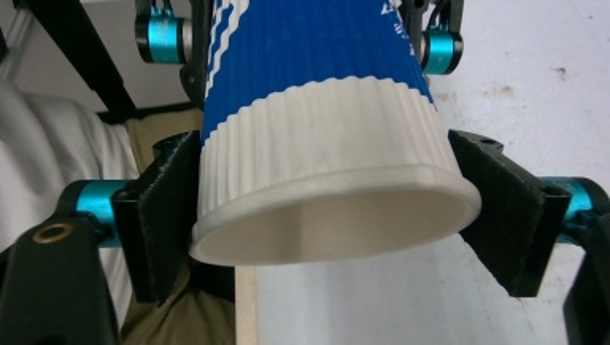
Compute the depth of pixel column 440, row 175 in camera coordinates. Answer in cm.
7.2 centimetres
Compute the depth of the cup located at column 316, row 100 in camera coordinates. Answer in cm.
7.2 centimetres
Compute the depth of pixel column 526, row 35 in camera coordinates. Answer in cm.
30.5 centimetres
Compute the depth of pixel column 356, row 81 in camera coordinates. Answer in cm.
7.5 centimetres
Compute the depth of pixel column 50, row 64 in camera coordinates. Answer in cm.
121.7 centimetres
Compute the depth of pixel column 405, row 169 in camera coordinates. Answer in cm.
6.7 centimetres
